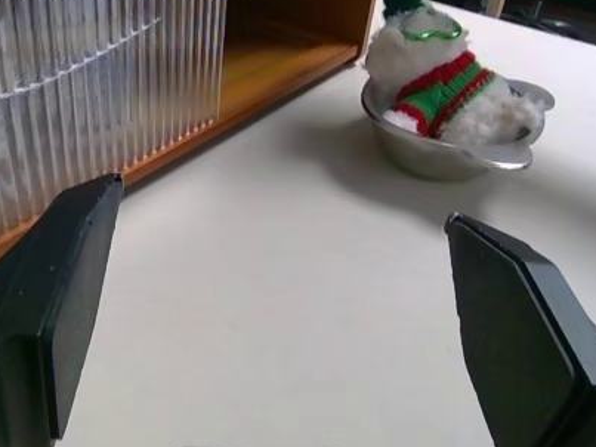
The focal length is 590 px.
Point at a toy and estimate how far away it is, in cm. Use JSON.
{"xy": [450, 99], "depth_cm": 37.6}
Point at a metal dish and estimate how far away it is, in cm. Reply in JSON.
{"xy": [426, 159], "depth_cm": 37.2}
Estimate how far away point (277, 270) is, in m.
0.30
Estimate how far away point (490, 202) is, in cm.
37.5
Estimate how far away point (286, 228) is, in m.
0.33
